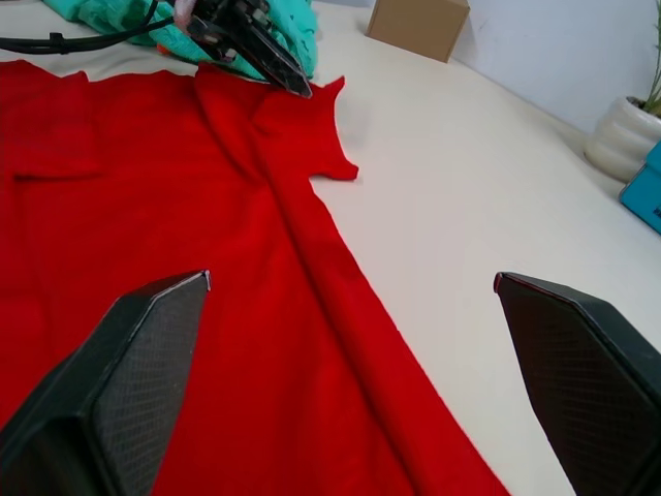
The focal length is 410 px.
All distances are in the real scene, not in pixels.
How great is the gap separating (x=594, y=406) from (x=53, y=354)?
0.619ft

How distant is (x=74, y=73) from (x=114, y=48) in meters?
0.093

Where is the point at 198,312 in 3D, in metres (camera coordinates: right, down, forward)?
(-0.031, 0.016, 0.094)

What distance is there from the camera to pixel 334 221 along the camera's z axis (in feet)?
0.905

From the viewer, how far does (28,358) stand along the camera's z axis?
0.535 ft

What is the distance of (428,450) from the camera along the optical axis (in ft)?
0.558

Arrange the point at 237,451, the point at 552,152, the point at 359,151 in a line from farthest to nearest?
the point at 552,152, the point at 359,151, the point at 237,451

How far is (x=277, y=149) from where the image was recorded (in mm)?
327

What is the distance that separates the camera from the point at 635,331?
0.218 feet

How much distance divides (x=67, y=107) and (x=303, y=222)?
0.191 meters

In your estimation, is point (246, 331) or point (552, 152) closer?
point (246, 331)

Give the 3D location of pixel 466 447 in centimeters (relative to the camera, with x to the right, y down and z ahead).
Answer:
(5.7, 8.8, 17.5)

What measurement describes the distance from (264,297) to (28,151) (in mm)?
172

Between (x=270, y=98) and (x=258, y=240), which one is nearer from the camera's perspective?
(x=258, y=240)

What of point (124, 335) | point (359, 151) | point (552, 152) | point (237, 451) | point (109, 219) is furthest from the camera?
point (552, 152)

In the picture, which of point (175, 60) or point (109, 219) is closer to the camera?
point (109, 219)

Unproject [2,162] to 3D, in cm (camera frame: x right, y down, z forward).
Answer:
(-18.9, -4.7, 23.0)

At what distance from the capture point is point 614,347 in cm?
6.3

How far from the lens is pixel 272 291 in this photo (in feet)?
0.716

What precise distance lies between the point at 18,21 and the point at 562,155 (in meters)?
0.617

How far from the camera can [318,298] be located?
0.735 feet

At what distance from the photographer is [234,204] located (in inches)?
10.36

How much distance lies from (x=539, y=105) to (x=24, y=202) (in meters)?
0.715
